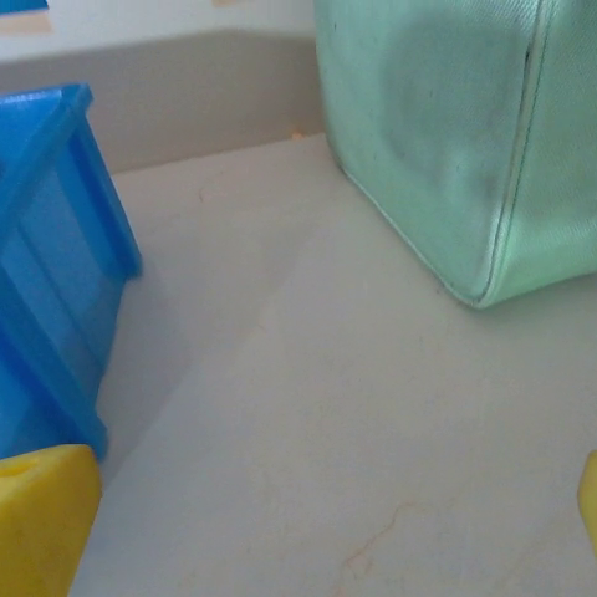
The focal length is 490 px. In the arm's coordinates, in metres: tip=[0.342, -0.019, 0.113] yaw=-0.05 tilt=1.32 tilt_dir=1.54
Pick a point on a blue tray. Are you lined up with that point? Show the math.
Blue tray: at (39, 255)
Going straight down, the gripper lands: below the image
Gap right in the image ≈ -0.128 m
Gap up in the image ≈ 0.115 m
Image right, in the arm's axes = (cos(yaw), sin(yaw)) = (cos(-0.05), sin(-0.05)) = (0.999, -0.050)
Image up, in the arm's axes = (-sin(yaw), cos(yaw)) = (0.050, 0.999)
Move = gap right × image right + gap up × image up = -0.128 × (0.999, -0.050) + 0.115 × (0.050, 0.999) = (-0.122, 0.121) m
New position = tip + move = (0.342, -0.019) + (-0.122, 0.121) = (0.220, 0.102) m
Length of the move = √((-0.122)² + 0.121²) = 0.172 m
Lined up (within 0.02 m)? 0.172 ≥ 0.02, so no
